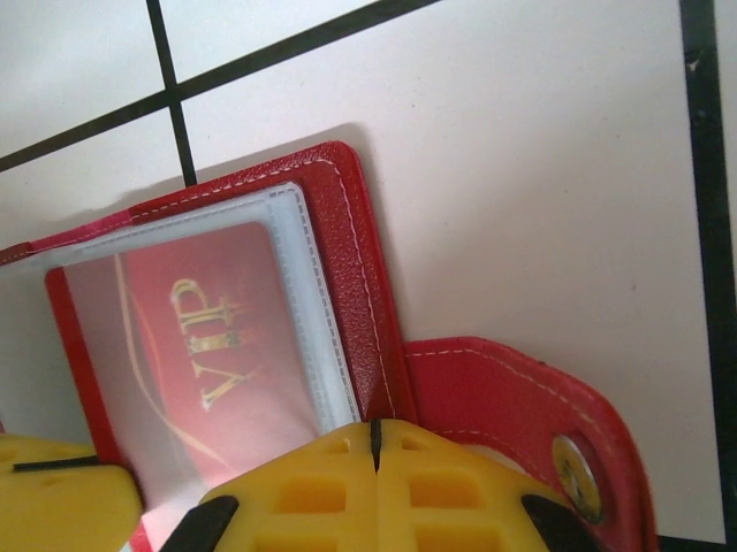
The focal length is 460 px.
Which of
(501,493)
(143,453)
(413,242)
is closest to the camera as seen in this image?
(501,493)

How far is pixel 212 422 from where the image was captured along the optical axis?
103mm

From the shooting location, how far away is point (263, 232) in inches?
3.56

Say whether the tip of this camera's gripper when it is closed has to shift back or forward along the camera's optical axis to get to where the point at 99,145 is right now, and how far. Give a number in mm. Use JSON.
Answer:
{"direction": "forward", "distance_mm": 25}

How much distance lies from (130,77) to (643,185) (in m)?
0.11

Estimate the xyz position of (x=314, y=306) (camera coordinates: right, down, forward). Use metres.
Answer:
(-0.010, 0.005, 0.090)

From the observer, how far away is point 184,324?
0.10m

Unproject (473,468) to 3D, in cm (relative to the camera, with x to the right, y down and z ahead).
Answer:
(1.6, 2.9, 7.0)

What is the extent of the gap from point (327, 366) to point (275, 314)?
1.5 cm

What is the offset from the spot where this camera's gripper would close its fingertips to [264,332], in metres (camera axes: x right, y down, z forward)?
(-0.024, -0.024, 0.001)

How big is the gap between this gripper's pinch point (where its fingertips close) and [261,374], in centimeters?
2.9

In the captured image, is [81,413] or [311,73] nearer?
[311,73]

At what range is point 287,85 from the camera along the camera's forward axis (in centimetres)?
9.2

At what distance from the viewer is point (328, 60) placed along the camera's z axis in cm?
8.7

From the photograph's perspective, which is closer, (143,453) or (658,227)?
(658,227)

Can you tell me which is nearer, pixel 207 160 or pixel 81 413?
pixel 207 160

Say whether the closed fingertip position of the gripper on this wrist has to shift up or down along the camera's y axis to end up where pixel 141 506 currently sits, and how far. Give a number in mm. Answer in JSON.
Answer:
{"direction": "down", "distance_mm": 23}

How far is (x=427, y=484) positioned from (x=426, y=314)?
0.03 metres

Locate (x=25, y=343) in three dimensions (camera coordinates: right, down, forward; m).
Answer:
(-0.102, 0.019, 0.135)

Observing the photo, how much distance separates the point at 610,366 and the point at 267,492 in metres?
0.06

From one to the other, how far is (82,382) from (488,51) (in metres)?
0.12

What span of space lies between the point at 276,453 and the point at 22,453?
0.208ft

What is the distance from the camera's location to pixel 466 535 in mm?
58

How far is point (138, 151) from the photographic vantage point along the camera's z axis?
0.11 m

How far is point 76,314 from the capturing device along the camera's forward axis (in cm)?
11.3

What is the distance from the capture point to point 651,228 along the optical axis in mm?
70

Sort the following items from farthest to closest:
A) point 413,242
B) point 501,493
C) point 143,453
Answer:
point 143,453 > point 413,242 > point 501,493
